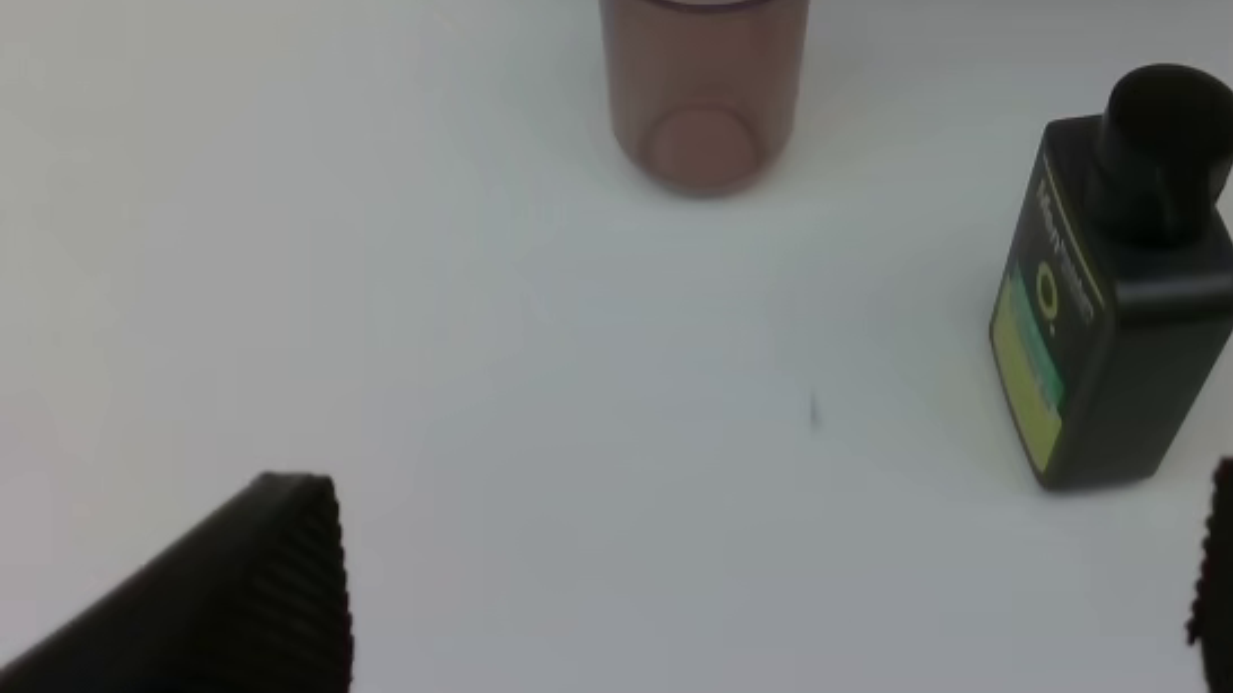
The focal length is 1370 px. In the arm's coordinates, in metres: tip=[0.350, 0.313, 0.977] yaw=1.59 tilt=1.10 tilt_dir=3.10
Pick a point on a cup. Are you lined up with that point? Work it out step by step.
Cup: at (703, 25)
Going straight down, the gripper lands: below the picture
Offset right in the picture: about 0.007 m
Offset up in the picture: about 0.236 m
Picture right, in the arm's axes = (cos(yaw), sin(yaw)) = (cos(1.59), sin(1.59)) = (-0.019, 1.000)
Picture up, in the arm's axes = (-sin(yaw), cos(yaw)) = (-1.000, -0.019)
Move = offset right * picture right + offset up * picture up = 0.007 * (-0.019, 1.000) + 0.236 * (-1.000, -0.019) = (-0.236, 0.003) m
Goal = tip + move = (0.350, 0.313) + (-0.236, 0.003) = (0.114, 0.316) m
Length of the move = sqrt((-0.236)^2 + 0.003^2) = 0.236 m
Lined up (within 0.02 m)? 0.236 >= 0.02, so no
